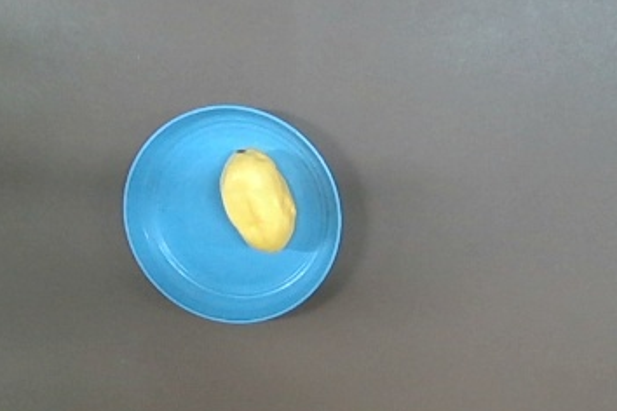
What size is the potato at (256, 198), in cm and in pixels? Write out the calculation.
True size ≈ 8.7 cm
Endpoints: (236, 151), (278, 249)
Apparent size = √((278 - 236)² + (249 - 151)²) = 107 px
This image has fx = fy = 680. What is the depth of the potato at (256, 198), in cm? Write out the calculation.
Distance from the camera = focal length · true size / apparent size = 680 · 8.7 / 107 = 55.3 cm
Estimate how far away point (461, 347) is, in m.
0.633
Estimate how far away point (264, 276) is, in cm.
62.5
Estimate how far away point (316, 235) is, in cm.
60.7
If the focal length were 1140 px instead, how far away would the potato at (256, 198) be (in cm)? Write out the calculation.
Distance from the camera = focal length · true size / apparent size = 1140 · 8.7 / 107 = 92.7 cm
